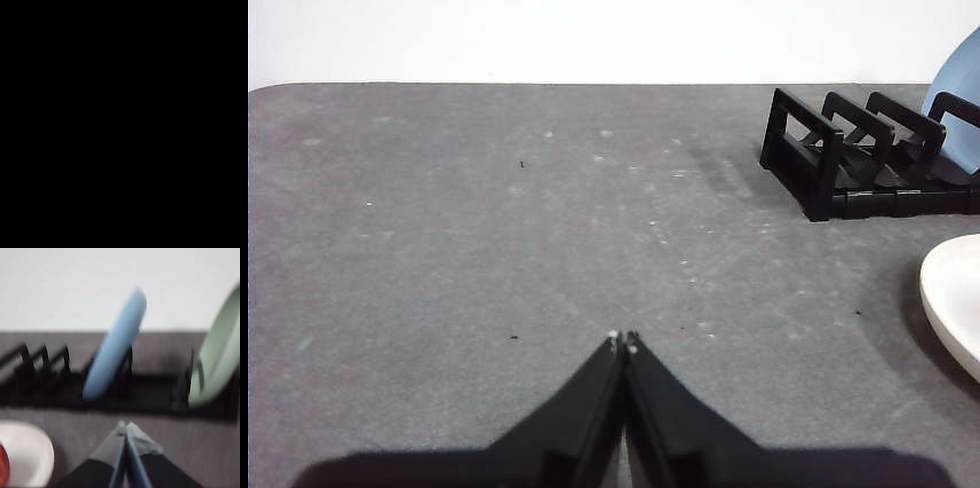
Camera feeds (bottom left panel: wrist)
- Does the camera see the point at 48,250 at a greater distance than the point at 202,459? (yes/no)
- yes
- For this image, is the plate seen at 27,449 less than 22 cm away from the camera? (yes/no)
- no
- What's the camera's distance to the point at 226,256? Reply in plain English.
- The point at 226,256 has a depth from the camera of 69.8 cm.
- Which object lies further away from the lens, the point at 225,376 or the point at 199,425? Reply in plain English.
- Of the point at 225,376 and the point at 199,425, the camera is farther from the point at 199,425.
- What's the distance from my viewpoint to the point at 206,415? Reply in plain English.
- Relative to the camera, the point at 206,415 sits at a depth of 43.1 cm.
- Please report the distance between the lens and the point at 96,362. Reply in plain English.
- The depth of the point at 96,362 is 39.3 cm.
